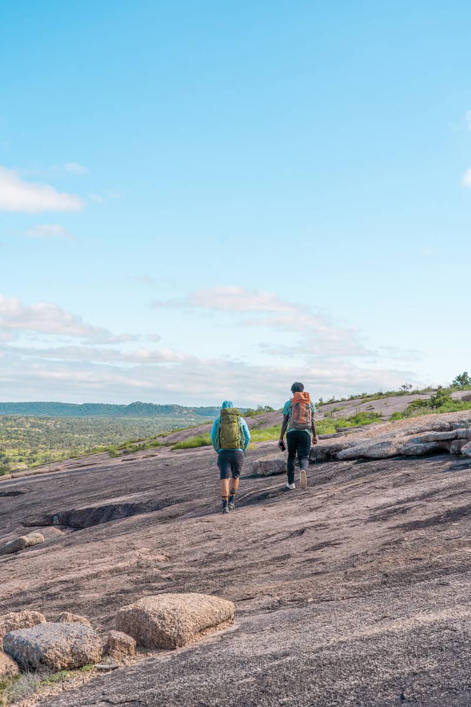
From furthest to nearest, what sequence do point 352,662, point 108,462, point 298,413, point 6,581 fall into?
point 108,462, point 298,413, point 6,581, point 352,662

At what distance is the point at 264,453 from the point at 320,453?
4.56 m

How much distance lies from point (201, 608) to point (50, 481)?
21823 mm

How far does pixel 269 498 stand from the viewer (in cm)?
1391

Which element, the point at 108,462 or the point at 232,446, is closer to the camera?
the point at 232,446

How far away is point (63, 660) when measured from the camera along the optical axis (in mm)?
6188

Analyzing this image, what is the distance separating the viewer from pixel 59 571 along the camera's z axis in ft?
36.0

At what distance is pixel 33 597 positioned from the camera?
32.1ft

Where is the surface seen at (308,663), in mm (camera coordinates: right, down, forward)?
(625, 2658, 5402)

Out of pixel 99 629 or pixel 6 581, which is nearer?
pixel 99 629

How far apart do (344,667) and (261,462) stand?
1211 centimetres

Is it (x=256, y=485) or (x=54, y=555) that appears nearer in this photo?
(x=54, y=555)

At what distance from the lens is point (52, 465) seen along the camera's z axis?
3656 centimetres

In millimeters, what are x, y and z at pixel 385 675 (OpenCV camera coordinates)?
(1193, 2562, 5008)

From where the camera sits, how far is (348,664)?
5.27 metres

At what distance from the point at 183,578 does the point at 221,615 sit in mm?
2355

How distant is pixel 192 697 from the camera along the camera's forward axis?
203 inches

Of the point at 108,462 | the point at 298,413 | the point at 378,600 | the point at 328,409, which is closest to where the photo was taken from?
the point at 378,600

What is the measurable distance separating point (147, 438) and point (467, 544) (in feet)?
125

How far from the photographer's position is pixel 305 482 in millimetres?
13805

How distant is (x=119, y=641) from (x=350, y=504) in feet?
19.9

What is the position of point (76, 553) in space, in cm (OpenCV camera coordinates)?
(-314, 394, 1240)

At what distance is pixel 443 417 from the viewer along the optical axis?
63.3 feet
